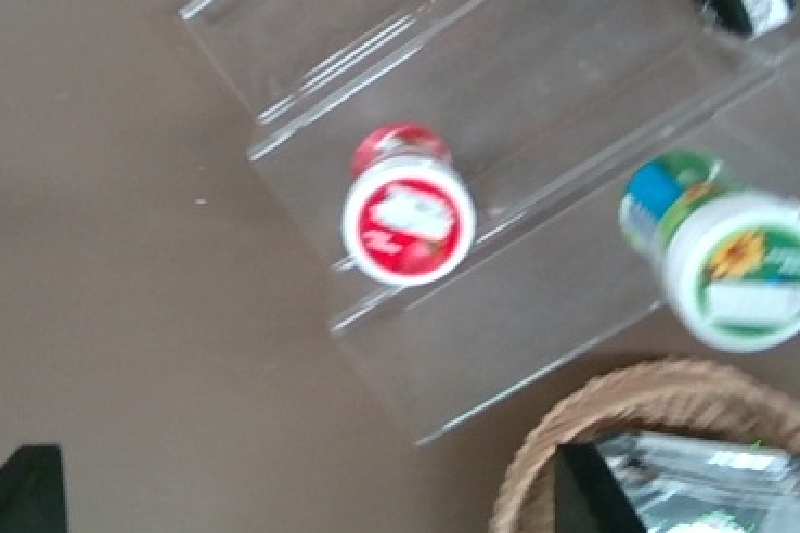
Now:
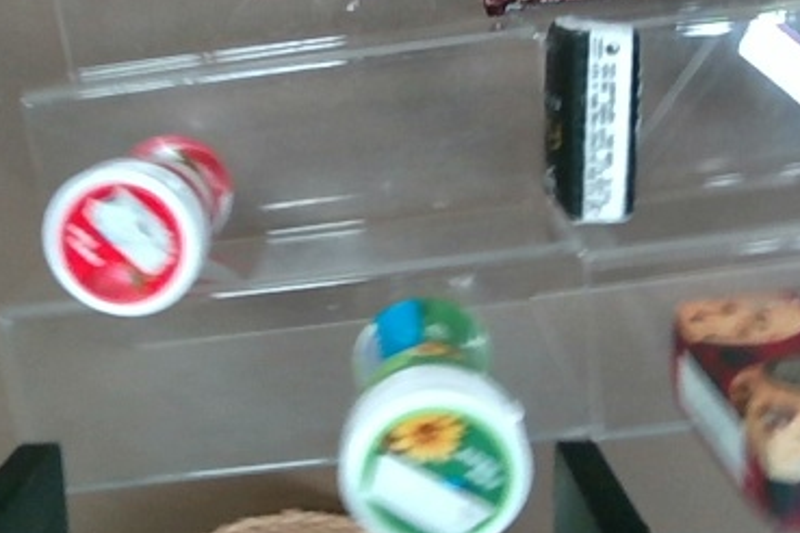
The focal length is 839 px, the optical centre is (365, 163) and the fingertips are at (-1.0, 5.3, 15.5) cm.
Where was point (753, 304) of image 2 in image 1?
out of view
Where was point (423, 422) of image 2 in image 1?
[729, 247]
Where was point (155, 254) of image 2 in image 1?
[438, 222]
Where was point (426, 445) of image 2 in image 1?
[739, 263]
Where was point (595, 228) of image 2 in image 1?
[769, 36]
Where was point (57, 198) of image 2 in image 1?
[346, 216]
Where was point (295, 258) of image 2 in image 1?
[529, 175]
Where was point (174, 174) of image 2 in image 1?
[416, 155]
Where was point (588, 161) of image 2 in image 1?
out of view
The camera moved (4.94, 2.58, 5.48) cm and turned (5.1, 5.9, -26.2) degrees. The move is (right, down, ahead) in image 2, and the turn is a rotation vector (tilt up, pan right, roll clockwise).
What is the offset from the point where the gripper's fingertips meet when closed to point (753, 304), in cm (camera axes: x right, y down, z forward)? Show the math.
Same point in image 1: out of view, so can't triangulate
Estimated depth ≈ 31.0 cm
Right of the camera = (x - centre x) · depth / focal length = (753 - 365) · 31.0 / 839 = 14.3 cm
Down from the camera = (y - centre y) · depth / focal length = (304 - 163) · 31.0 / 839 = 5.2 cm
Offset = (right, down, depth) - fingertips = (14.3, 5.2, 31.0) - (-1.0, 5.3, 15.5) = (15.3, -0.1, 15.5) cm
If I closed now, would that point be between the fingertips? no
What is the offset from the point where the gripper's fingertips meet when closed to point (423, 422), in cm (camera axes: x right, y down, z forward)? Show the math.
Same point in image 1: (729, 247)
Lens distortion: small
With the camera's turn undone = (729, 247) rotated by (-5.1, -5.9, 26.2) degrees = (551, 448)
Disparity in x = 551 - 423 = 128 px
Pixels from centre = 551 - 365 = 186 px
Depth = (focal length · move right - pixels from centre · move ahead) / disparity = (839 · 4.94 - 186 · 5.48) / 128 = (4144.66 - 1019.28) / 128 = 3125.38 / 128 = 24.4 cm
Right of the camera = (x - centre x) · depth / focal length = (423 - 365) · 24.4 / 839 = 1.7 cm
Down from the camera = (y - centre y) · depth / focal length = (422 - 163) · 24.4 / 839 = 7.5 cm
Offset = (right, down, depth) - fingertips = (1.7, 7.5, 24.4) - (-1.0, 5.3, 15.5) = (2.7, 2.2, 8.9) cm
If I closed now, would that point be between the fingertips? no
